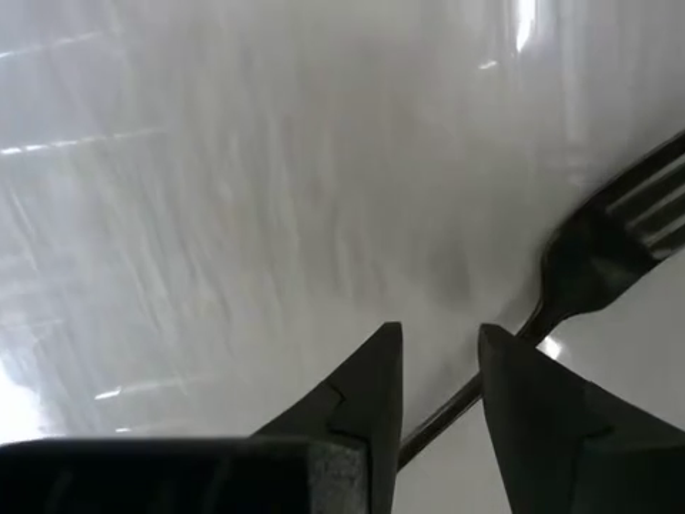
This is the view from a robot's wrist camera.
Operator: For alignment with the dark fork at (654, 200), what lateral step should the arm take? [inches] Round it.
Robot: I'd say 2 in right.
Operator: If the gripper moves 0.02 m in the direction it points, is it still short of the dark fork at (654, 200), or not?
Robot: no
